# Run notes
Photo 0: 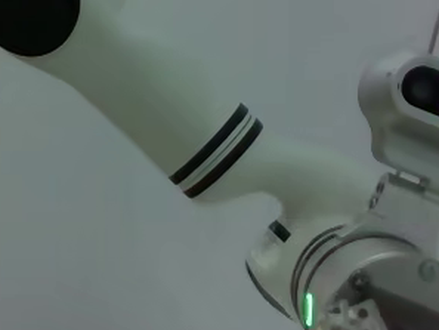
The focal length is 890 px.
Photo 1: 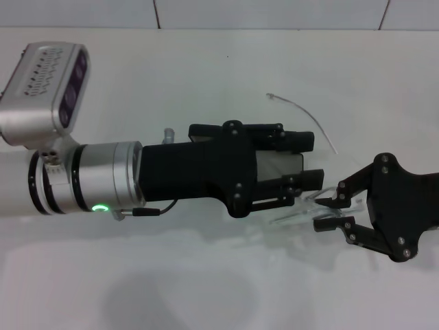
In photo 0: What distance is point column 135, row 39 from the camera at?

44.7 centimetres

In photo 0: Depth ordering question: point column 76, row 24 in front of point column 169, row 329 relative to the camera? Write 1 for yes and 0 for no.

1

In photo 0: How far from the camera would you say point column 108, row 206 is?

78.2 centimetres

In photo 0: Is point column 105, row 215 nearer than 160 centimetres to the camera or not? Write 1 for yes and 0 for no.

1

